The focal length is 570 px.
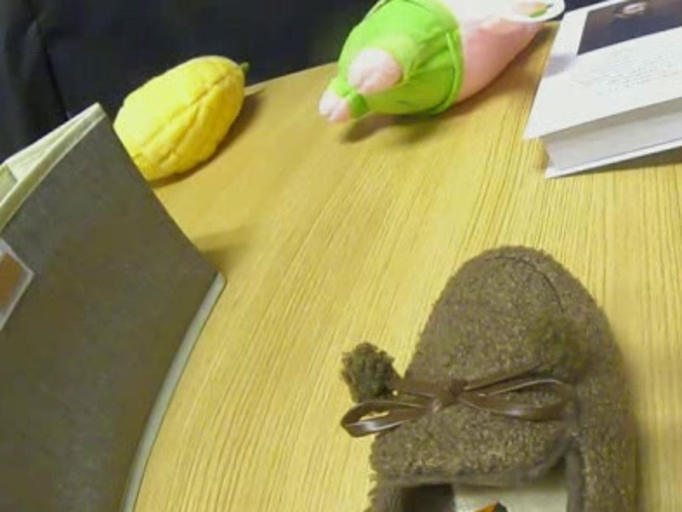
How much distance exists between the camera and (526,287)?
0.21m

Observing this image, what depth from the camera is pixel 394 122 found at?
1.695ft

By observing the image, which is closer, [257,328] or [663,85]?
[663,85]

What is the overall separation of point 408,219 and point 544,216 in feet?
0.32

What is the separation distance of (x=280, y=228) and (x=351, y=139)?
0.417ft

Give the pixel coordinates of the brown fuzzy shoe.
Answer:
(511, 469)

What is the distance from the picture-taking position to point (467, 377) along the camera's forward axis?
184 millimetres

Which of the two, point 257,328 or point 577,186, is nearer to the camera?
point 577,186

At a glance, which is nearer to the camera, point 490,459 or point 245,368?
point 490,459

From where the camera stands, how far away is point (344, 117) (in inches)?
19.44

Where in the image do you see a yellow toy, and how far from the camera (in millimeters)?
(181,117), 603 millimeters

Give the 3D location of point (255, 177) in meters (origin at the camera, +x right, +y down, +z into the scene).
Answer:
(-0.089, -0.084, 0.559)

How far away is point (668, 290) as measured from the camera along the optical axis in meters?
0.24

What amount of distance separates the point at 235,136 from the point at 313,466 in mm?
511

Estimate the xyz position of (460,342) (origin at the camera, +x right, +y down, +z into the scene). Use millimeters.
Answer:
(43, 36, 202)

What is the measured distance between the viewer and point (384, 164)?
18.22 inches

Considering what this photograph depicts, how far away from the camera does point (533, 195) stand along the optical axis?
0.35 meters

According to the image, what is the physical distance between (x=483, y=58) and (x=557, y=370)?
0.35m

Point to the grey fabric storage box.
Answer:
[47, 330]

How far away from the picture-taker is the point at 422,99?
45.5 centimetres
